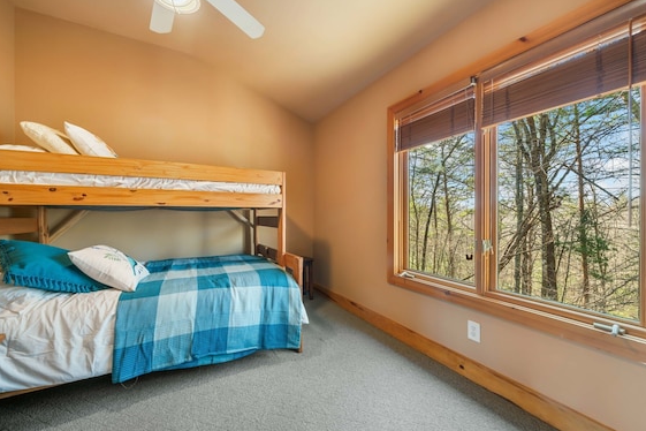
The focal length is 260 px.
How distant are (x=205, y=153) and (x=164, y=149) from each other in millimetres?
394

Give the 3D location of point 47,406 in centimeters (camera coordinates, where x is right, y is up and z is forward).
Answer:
(-146, -101, 139)

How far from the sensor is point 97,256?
1.57m

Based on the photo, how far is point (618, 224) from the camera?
1082 millimetres

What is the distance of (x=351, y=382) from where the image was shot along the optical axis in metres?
1.57

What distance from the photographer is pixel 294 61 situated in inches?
93.5

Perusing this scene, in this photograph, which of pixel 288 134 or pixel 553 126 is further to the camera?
pixel 288 134

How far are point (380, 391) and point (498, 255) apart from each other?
1066mm

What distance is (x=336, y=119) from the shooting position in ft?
9.80

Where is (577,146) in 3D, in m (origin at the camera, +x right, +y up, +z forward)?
(1.24, 0.33, 1.22)

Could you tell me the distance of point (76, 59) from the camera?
7.94 ft

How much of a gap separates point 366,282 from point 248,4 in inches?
96.1

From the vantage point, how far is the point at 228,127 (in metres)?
3.03

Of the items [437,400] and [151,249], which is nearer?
[437,400]

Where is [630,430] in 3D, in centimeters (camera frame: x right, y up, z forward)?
(122, -85, 99)

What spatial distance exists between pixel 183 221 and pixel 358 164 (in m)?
2.02

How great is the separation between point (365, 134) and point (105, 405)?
105 inches

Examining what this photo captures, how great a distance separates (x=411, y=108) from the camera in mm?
2017

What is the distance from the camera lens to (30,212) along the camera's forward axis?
234 cm

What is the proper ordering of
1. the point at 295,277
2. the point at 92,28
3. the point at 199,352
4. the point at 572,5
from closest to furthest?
the point at 572,5
the point at 199,352
the point at 295,277
the point at 92,28

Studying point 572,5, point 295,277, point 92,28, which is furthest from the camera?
point 92,28

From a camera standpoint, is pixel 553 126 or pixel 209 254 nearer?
pixel 553 126

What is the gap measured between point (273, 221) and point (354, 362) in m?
1.58
